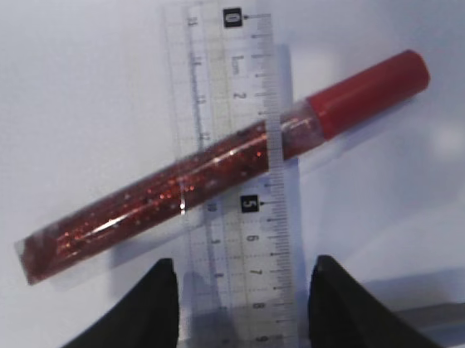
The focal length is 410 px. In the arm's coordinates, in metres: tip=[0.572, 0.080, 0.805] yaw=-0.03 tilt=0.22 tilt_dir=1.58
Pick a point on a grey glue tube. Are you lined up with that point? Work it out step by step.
Grey glue tube: pixel (443, 321)
Spot straight below the gripper: (241, 264)
Error right in the image ~ 0.062 m
Error up in the image ~ -0.016 m
Image right, in the arm's axes = (cos(yaw), sin(yaw)) = (cos(-0.03), sin(-0.03)) = (1.000, -0.030)
Image up, in the arm's axes = (-sin(yaw), cos(yaw)) = (0.030, 1.000)
Move = error right * image right + error up * image up = 0.062 * (1.000, -0.030) + (-0.016) * (0.030, 1.000) = (0.062, -0.018) m
Target = tip + move = (0.572, 0.080) + (0.062, -0.018) = (0.634, 0.062) m
Distance to move = sqrt(0.062**2 + (-0.018)**2) = 0.065 m
Lined up (within 0.02 m)? 0.065 >= 0.02, so no
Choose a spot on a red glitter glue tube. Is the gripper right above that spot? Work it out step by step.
Red glitter glue tube: pixel (194, 178)
Spot straight below the gripper: (241, 264)
Error right in the image ~ -0.014 m
Error up in the image ~ 0.027 m
Image right, in the arm's axes = (cos(yaw), sin(yaw)) = (cos(-0.03), sin(-0.03)) = (1.000, -0.030)
Image up, in the arm's axes = (-sin(yaw), cos(yaw)) = (0.030, 1.000)
Move = error right * image right + error up * image up = -0.014 * (1.000, -0.030) + 0.027 * (0.030, 1.000) = (-0.013, 0.027) m
Target = tip + move = (0.572, 0.080) + (-0.013, 0.027) = (0.559, 0.107) m
Distance to move = sqrt((-0.013)**2 + 0.027**2) = 0.030 m
Lined up (within 0.02 m)? 0.030 >= 0.02, so no
